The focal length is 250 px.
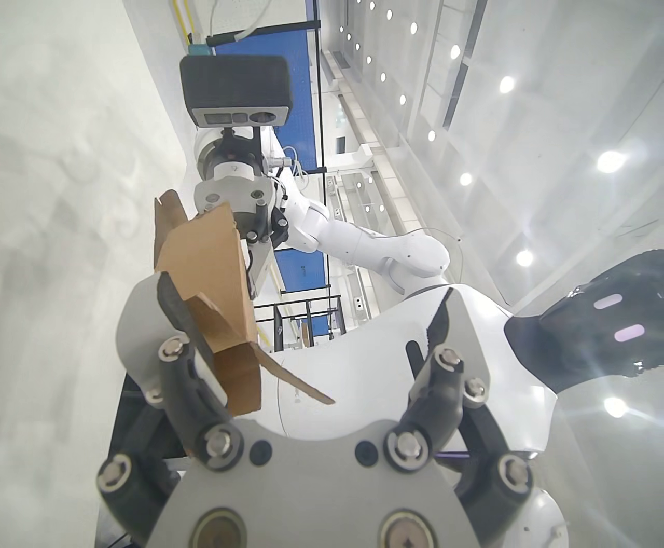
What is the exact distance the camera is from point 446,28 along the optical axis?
396.5 centimetres

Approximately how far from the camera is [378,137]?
634.0 cm

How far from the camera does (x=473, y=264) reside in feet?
14.974

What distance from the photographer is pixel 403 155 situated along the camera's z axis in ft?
18.808

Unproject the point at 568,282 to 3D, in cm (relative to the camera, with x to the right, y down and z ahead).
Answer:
(349.4, 5.2, 324.6)

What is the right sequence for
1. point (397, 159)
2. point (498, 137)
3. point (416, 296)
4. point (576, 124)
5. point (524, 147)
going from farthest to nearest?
1. point (397, 159)
2. point (498, 137)
3. point (524, 147)
4. point (576, 124)
5. point (416, 296)

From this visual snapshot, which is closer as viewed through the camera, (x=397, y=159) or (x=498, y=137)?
(x=498, y=137)

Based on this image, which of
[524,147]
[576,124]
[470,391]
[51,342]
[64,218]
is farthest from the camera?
[524,147]

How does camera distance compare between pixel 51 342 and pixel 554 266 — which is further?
pixel 554 266

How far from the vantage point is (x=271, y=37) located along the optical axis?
2117 millimetres

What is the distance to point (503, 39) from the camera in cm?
317.6

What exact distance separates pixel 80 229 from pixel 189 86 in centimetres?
24.1

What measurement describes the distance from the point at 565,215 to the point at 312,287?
4.031 meters

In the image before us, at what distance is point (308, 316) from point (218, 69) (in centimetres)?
328.1

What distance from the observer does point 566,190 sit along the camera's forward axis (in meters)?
3.014

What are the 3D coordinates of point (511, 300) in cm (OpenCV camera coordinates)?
(330.8, 36.5, 411.4)

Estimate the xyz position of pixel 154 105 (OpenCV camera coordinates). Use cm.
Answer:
(-30.8, -32.7, 44.5)

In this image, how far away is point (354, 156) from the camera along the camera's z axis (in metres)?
6.206

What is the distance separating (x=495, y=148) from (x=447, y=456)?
4.954 metres

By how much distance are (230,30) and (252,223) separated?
296.5 centimetres

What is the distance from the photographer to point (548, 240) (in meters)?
3.388

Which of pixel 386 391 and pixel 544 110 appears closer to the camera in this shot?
pixel 386 391

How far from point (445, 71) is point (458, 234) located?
9.806 feet
